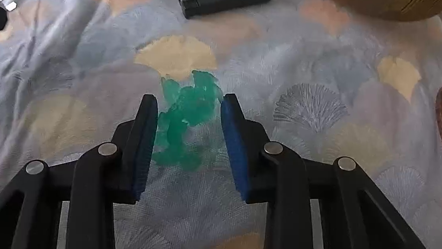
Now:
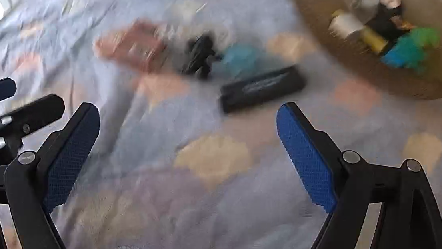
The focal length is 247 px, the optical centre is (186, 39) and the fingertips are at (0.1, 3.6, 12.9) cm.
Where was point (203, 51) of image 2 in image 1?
out of view
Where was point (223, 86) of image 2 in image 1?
out of view
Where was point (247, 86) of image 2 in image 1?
out of view
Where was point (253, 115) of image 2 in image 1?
[218, 19]
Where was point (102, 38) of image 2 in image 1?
out of view
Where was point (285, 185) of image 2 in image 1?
[254, 83]
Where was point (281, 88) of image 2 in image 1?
out of view
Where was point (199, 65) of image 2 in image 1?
out of view
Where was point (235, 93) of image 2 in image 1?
out of view
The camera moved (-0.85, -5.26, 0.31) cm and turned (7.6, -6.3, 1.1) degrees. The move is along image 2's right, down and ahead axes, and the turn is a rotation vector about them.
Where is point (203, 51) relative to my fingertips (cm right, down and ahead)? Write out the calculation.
In image 1: out of view, so can't triangulate
Estimated depth ≈ 21.5 cm
Right of the camera = (x − centre x) × depth ÷ focal length = (203 − 186) × 21.5 ÷ 247 = 1.5 cm
Down from the camera = (y − centre y) × depth ÷ focal length = (51 − 39) × 21.5 ÷ 247 = 1.0 cm
Offset = (right, down, depth) − fingertips = (1.5, 1.0, 21.5) − (0.1, 3.6, 12.9) = (1.4, -2.6, 8.6) cm
Would closing now pinch that exact spot? no
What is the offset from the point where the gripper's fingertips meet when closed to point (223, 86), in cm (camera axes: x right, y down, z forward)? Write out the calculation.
In image 1: out of view, so can't triangulate
Estimated depth ≈ 20.3 cm
Right of the camera = (x − centre x) × depth ÷ focal length = (223 − 186) × 20.3 ÷ 247 = 3.0 cm
Down from the camera = (y − centre y) × depth ÷ focal length = (86 − 39) × 20.3 ÷ 247 = 3.9 cm
Offset = (right, down, depth) − fingertips = (3.0, 3.9, 20.3) − (0.1, 3.6, 12.9) = (2.9, 0.3, 7.4) cm
Would closing now pinch that exact spot? no
